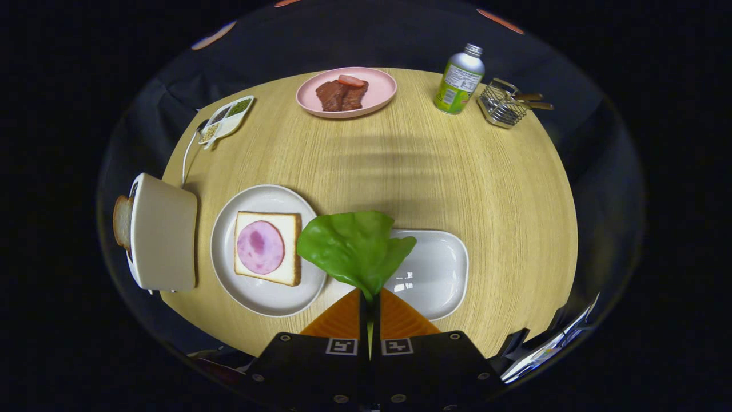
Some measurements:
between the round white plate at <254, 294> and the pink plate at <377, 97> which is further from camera pink plate
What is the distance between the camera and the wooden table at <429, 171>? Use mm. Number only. 274
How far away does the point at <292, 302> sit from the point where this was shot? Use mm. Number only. 217
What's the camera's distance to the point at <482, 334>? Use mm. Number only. 202
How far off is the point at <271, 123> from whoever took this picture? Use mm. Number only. 307
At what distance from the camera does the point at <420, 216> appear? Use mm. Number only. 257
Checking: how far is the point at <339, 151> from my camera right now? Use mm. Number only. 285
